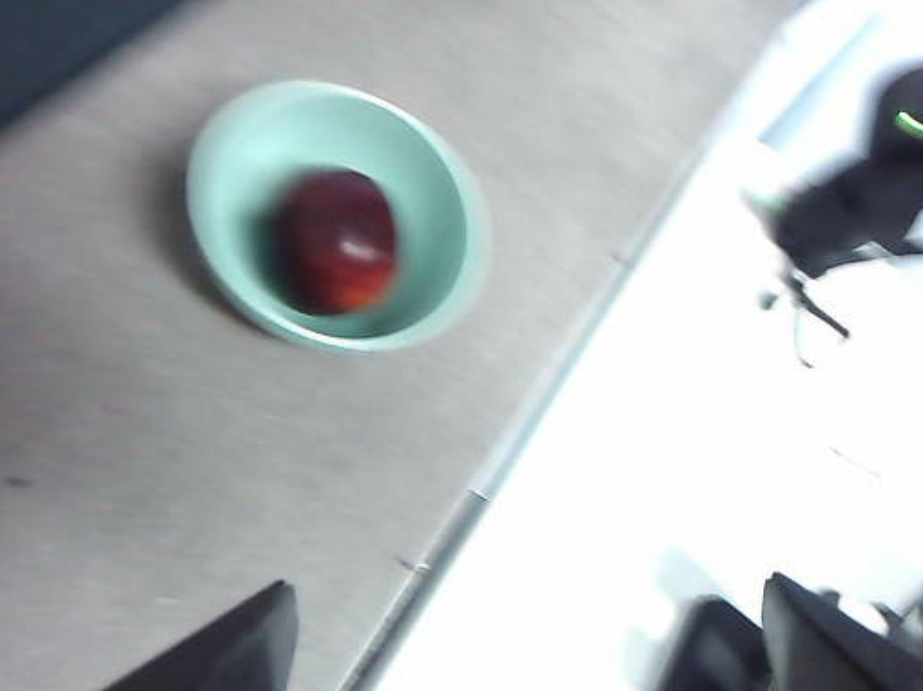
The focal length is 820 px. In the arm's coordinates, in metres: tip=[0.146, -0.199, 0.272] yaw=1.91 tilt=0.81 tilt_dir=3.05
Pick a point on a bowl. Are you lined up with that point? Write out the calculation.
Bowl: pixel (287, 129)
Spot straight below the gripper: (290, 672)
Offset right in the image ~ -0.029 m
Offset up in the image ~ 0.229 m
Image right, in the arm's axes = (cos(yaw), sin(yaw)) = (cos(1.91), sin(1.91)) = (-0.333, 0.943)
Image up, in the arm's axes = (-sin(yaw), cos(yaw)) = (-0.943, -0.333)
Move = offset right * image right + offset up * image up = -0.029 * (-0.333, 0.943) + 0.229 * (-0.943, -0.333) = (-0.206, -0.104) m
Target = tip + move = (0.146, -0.199) + (-0.206, -0.104) = (-0.060, -0.303) m
Length of the move = sqrt((-0.206)**2 + (-0.104)**2) = 0.231 m
Lined up (within 0.02 m)? 0.231 >= 0.02, so no
